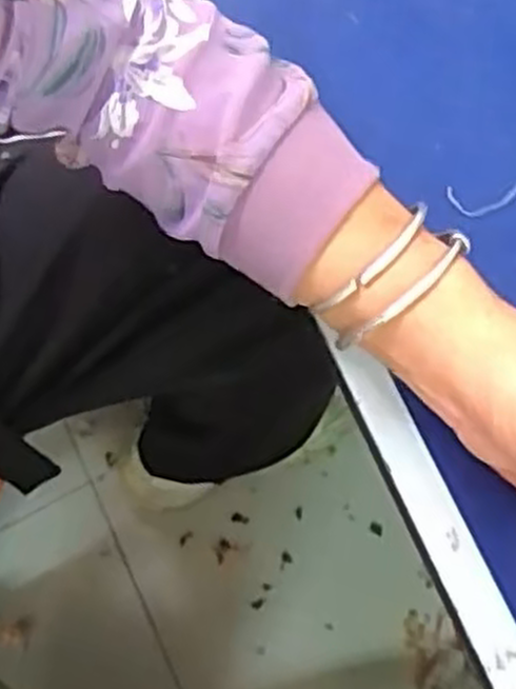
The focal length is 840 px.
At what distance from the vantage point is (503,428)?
30.4 centimetres

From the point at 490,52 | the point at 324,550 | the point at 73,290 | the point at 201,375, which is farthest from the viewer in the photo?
the point at 324,550

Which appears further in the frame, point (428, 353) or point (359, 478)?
point (359, 478)

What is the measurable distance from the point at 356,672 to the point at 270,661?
3.21 inches

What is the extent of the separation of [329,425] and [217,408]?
0.581ft

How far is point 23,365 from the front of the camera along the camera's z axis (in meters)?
0.52

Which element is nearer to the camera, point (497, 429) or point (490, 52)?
point (497, 429)

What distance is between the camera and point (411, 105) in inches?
16.27

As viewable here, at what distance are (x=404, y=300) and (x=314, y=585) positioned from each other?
62.3 cm

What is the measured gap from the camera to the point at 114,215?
49.8cm

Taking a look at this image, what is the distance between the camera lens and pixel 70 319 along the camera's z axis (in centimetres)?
51.2

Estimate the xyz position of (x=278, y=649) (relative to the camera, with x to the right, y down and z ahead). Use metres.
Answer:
(0.019, 0.278, 0.879)

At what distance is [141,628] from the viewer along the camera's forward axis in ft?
2.89

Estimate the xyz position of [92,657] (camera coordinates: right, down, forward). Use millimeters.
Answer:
(-155, 281, 862)

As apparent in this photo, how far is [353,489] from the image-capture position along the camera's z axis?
90.3cm

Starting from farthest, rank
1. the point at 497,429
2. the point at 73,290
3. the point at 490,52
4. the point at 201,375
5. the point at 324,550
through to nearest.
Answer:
1. the point at 324,550
2. the point at 201,375
3. the point at 73,290
4. the point at 490,52
5. the point at 497,429

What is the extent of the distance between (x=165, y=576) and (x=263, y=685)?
132mm

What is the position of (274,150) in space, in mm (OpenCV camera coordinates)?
(7, -77, 326)

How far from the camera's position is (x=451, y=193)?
0.39 m

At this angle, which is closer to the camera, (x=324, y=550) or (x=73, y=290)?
(x=73, y=290)

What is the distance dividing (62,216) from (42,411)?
132mm

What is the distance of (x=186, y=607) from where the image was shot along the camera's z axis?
88.5cm

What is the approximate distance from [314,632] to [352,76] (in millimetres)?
618
